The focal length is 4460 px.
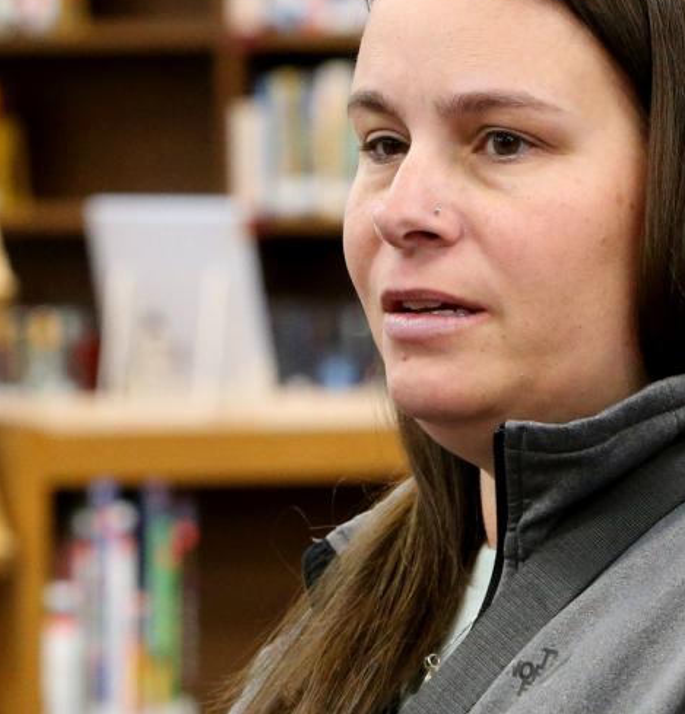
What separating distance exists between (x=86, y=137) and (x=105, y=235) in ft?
14.5

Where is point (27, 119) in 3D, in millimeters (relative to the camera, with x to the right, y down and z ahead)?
(-809, -610, 11497)

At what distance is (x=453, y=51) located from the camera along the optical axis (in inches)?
82.7

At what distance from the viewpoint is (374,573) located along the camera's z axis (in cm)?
252

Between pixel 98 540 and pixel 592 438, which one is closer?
pixel 592 438

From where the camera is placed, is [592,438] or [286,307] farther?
[286,307]

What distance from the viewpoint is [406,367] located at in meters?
2.16

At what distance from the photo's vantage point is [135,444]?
547cm

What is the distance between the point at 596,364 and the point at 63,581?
3.63m

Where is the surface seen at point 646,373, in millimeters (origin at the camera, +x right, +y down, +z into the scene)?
(147, 8, 2156)

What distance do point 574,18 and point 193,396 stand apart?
4.93 meters

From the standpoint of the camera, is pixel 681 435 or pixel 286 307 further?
pixel 286 307

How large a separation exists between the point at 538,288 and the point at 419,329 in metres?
0.08

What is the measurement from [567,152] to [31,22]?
895 cm

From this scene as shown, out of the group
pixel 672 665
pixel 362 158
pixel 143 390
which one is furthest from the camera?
pixel 143 390

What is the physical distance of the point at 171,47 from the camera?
36.3 feet

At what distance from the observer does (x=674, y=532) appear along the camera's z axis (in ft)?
6.61

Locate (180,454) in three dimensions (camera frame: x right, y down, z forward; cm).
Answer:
(-20, 12, 548)

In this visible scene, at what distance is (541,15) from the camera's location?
2069 millimetres

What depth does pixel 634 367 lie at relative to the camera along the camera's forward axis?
2.14m

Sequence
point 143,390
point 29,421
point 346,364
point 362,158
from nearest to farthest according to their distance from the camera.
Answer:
point 362,158 → point 29,421 → point 143,390 → point 346,364

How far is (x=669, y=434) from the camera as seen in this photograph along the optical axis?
2.07 meters

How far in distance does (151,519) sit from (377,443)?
1.51ft
